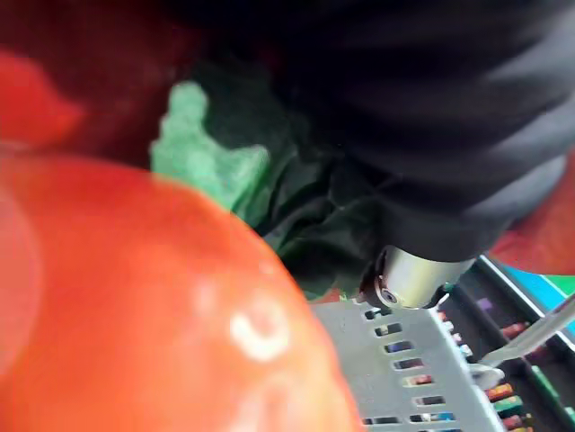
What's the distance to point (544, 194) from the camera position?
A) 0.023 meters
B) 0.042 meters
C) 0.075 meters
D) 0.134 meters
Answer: D
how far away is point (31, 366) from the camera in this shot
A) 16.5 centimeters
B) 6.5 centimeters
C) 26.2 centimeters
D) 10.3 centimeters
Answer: B
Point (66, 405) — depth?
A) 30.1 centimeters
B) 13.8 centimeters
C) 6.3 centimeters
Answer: C
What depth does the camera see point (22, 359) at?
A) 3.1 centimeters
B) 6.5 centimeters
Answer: B
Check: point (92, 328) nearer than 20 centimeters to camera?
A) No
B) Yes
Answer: B
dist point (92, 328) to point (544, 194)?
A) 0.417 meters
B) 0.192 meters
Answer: B
